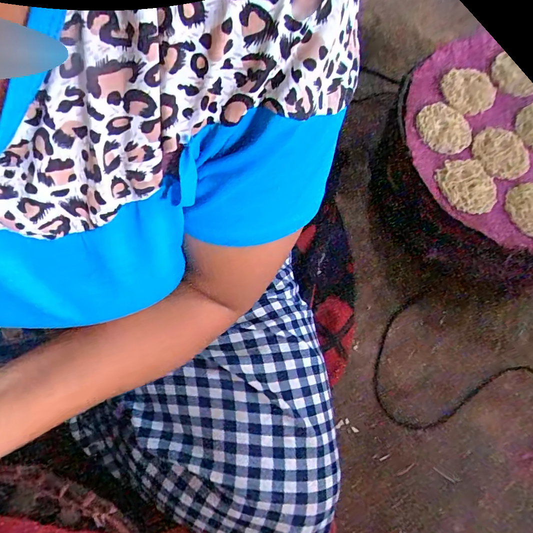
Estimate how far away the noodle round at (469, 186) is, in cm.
48.7
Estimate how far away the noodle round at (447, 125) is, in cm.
51.2
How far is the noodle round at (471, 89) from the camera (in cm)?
53.5
